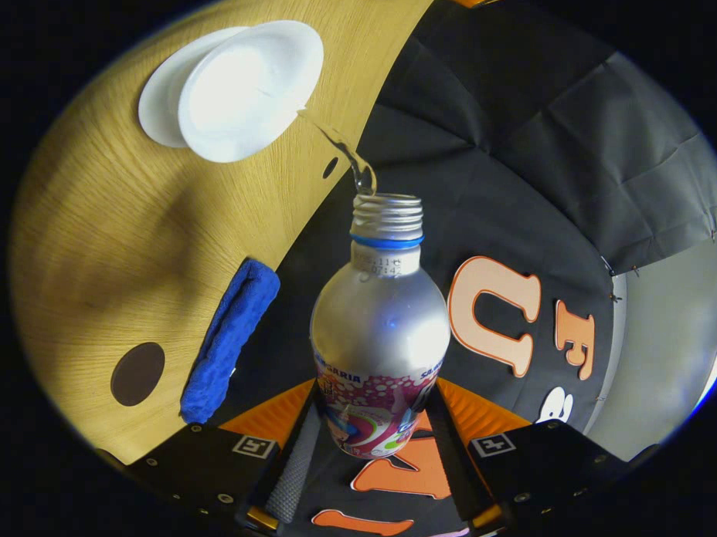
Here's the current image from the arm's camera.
A straight line from the surface at (475, 244) to the surface at (268, 244) would be four hundred ninety-six millimetres long.
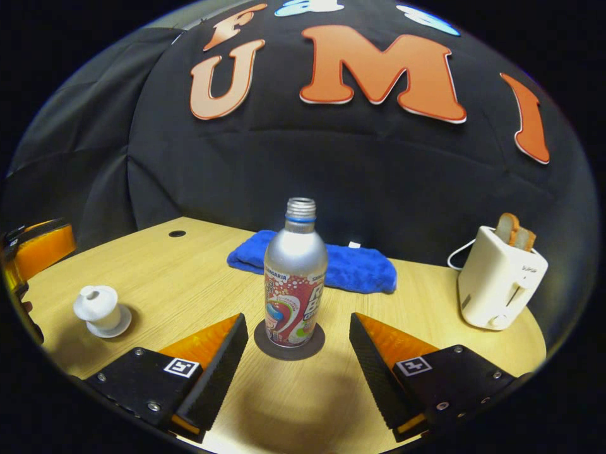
A straight line from the dark coaster located at (291, 353) to the surface at (286, 80) would be five hundred fifty-seven millimetres long.
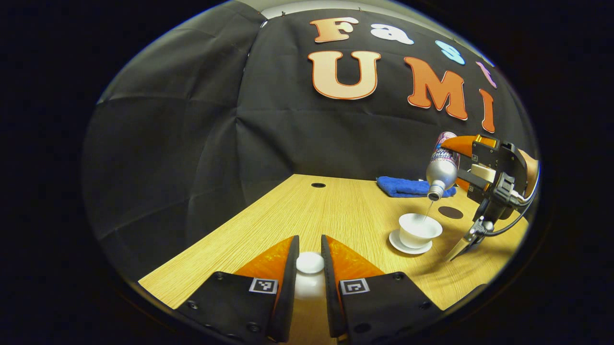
A straight line from the wooden table located at (336, 215) to the surface at (285, 135) would be four hundred sixty-nine millimetres long.
